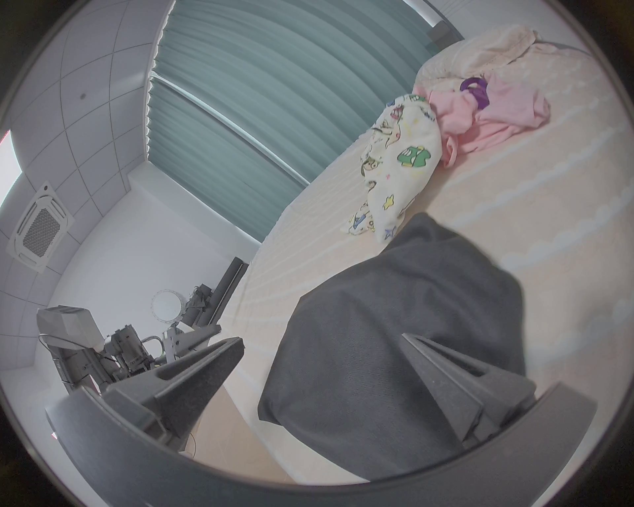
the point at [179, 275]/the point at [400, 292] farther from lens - the point at [179, 275]
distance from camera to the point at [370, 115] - 1109 millimeters
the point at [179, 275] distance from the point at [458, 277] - 2993 millimeters
